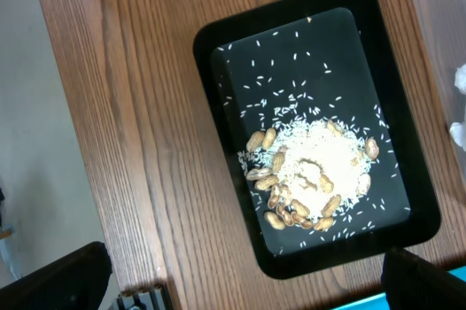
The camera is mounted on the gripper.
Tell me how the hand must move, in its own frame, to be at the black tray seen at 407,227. right 177 millimetres, then down 137 millimetres, then forward 179 millimetres
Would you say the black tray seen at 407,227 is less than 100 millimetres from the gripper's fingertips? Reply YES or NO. NO
